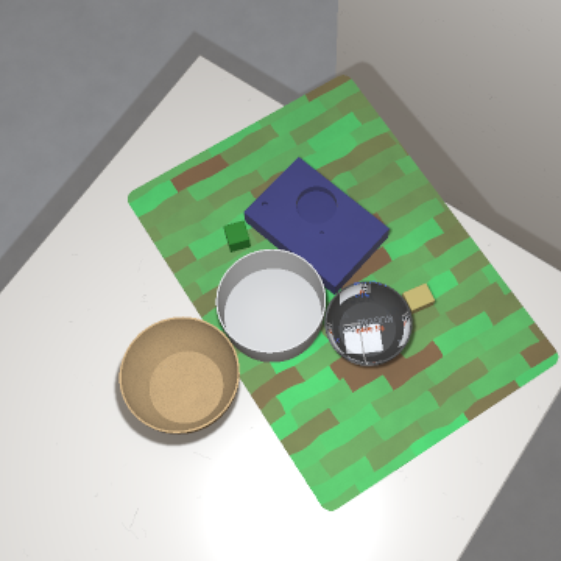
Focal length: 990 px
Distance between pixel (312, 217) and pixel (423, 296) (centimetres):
15.4cm
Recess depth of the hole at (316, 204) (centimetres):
1.2cm
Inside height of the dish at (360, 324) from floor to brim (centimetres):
2.5cm
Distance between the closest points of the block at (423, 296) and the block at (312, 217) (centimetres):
5.8cm
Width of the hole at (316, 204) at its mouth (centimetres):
4.6cm
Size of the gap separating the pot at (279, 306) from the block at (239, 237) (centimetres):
2.8cm
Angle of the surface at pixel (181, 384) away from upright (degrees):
90°
